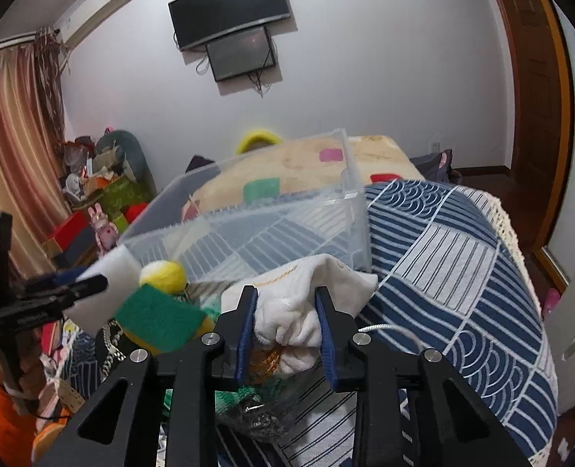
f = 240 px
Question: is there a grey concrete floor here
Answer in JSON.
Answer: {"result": false}

Question: What depth does the camera see the white plush cloth at, in centimeters? Answer in JSON.
Answer: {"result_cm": 9.7}

Question: Where in the image can you see the blue-and-white patterned cover? Answer in JSON.
Answer: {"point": [462, 282]}

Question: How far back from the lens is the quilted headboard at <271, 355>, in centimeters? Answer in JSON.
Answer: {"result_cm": null}

